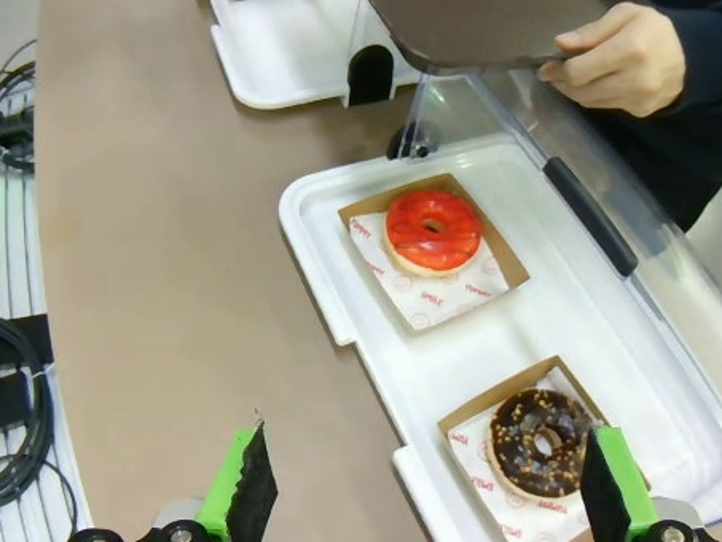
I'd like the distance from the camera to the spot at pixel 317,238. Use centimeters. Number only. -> 53.8
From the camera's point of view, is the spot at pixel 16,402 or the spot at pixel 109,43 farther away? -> spot at pixel 109,43
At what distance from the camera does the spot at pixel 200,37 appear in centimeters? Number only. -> 72.0
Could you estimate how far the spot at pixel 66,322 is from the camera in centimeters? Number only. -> 48.0
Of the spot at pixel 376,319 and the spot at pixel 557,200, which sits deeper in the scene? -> spot at pixel 557,200
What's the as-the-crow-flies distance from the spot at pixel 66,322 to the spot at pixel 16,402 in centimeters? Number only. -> 17.3
